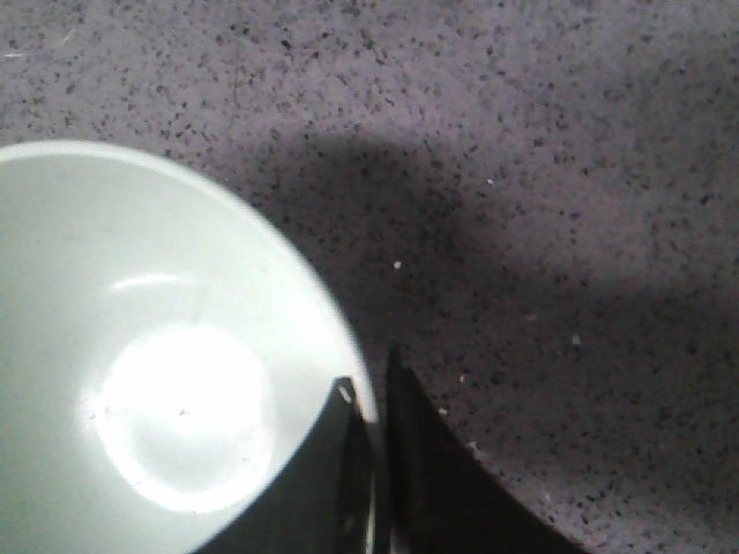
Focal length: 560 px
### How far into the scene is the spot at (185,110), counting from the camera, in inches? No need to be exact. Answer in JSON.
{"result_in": 8}

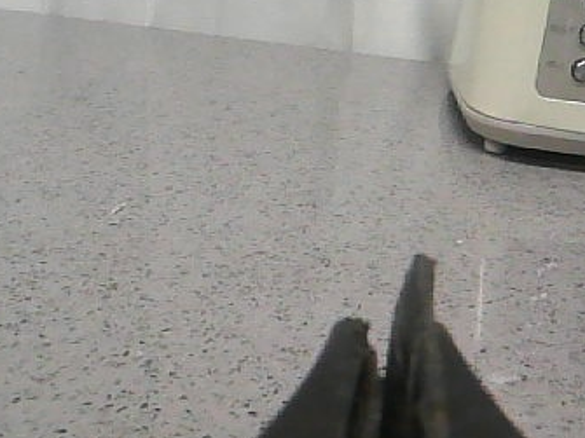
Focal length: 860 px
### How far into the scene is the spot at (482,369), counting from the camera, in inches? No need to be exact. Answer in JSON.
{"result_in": 12}

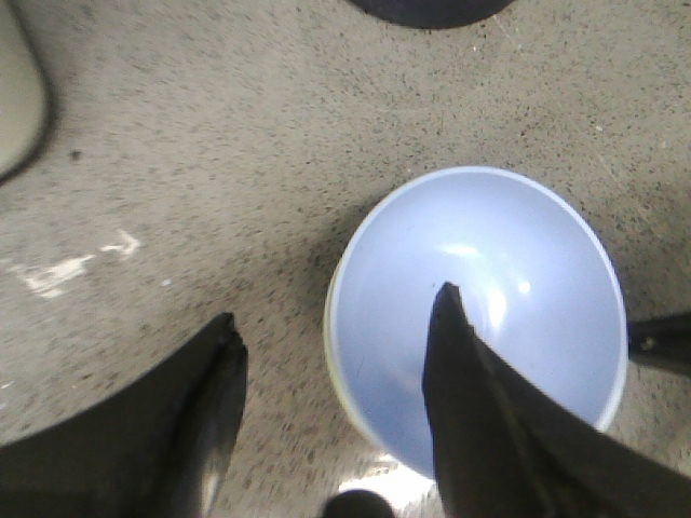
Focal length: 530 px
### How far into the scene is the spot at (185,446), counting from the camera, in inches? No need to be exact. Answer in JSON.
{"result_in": 3}

